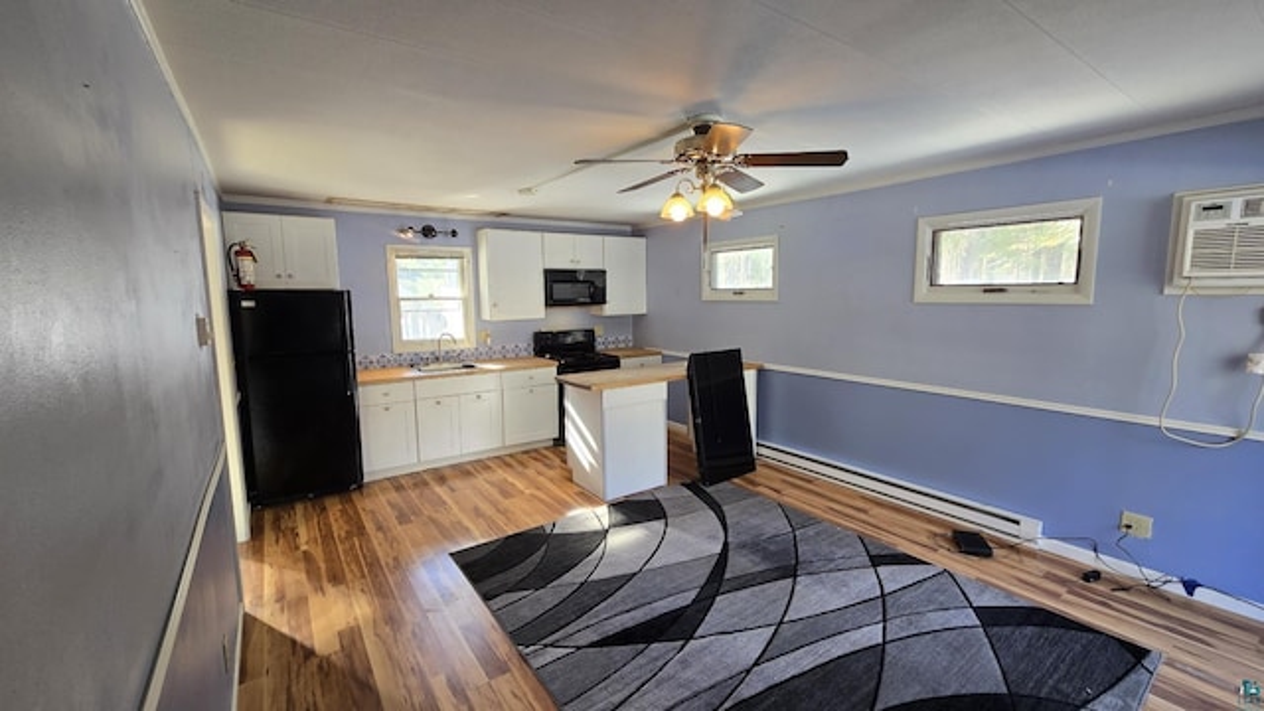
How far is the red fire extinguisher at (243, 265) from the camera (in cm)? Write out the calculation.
Edges: (241, 241), (246, 289)
Physical span ≈ 34.5 cm
Apparent span = sqrt((246 - 241)^2 + (289 - 241)^2) = 48 px
Focal length ≈ 520 px
Depth = focal length * physical span / apparent span = 520 * 34.5 / 48 = 373.8 cm
